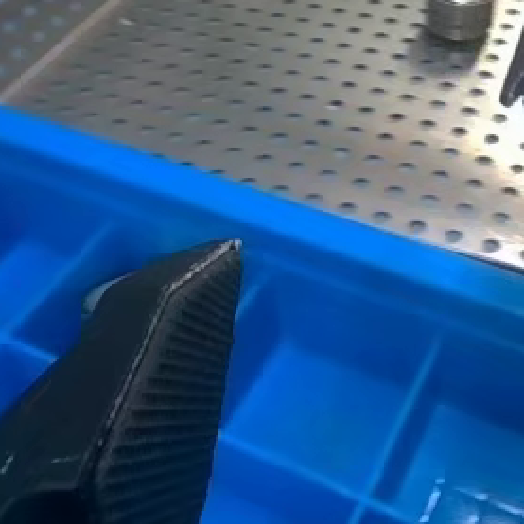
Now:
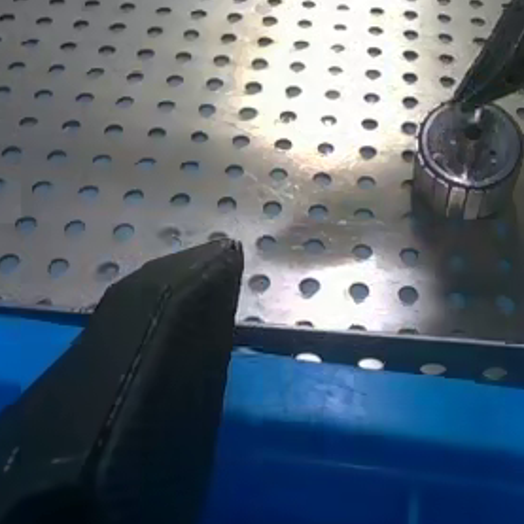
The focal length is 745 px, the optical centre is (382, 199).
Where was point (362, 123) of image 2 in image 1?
out of view
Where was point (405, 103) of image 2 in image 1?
out of view
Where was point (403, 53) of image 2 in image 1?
out of view
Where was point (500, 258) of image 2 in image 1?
out of view
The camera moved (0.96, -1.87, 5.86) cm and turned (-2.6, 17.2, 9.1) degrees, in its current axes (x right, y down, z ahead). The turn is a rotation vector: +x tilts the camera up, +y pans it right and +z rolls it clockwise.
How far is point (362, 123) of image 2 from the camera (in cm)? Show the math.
Same point in image 1: out of view, so can't triangulate
Estimated depth: about 28.4 cm
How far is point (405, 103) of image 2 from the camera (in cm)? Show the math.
Same point in image 1: out of view, so can't triangulate
Estimated depth: about 29.8 cm
